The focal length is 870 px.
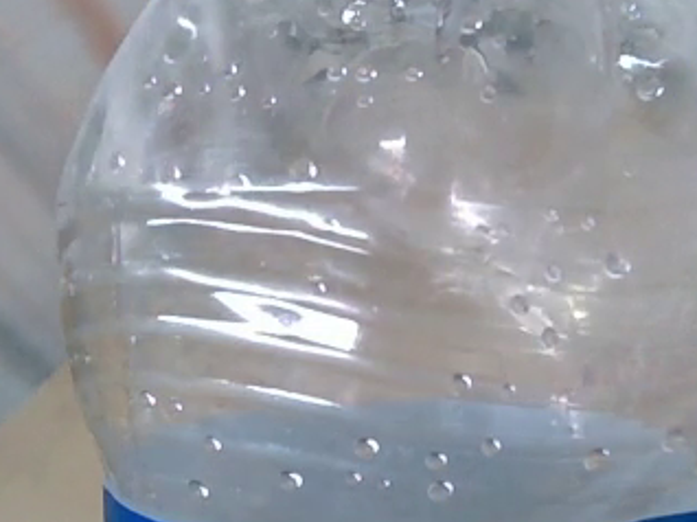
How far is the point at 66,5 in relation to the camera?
69.9cm

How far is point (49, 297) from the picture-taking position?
0.772 meters

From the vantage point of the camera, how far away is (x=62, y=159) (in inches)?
29.08

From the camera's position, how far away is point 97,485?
0.625 metres

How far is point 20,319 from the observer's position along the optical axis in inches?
29.99

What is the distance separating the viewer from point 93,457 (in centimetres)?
64.6

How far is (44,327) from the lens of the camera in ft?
2.553
